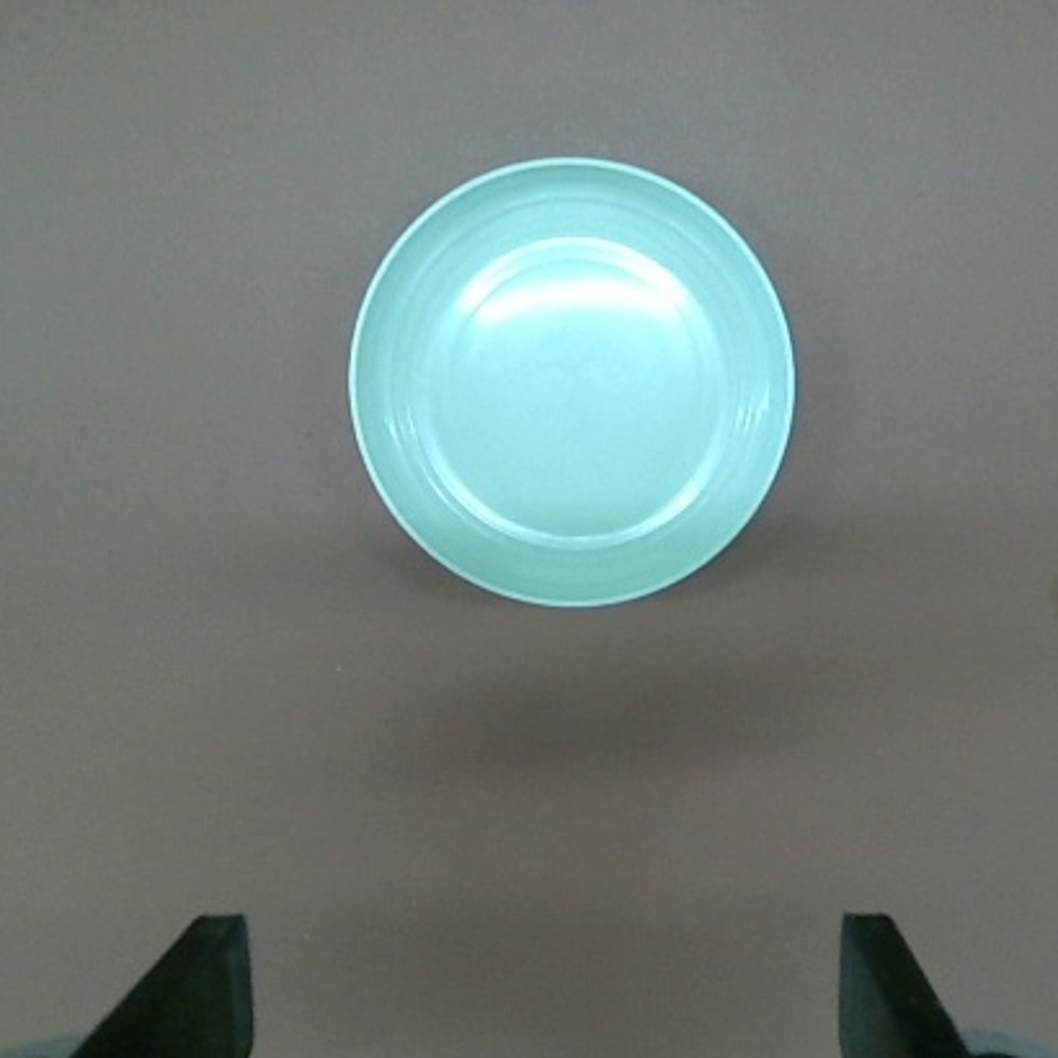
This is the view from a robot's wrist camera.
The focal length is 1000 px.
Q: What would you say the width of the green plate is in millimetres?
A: 198
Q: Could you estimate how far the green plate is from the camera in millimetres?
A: 463
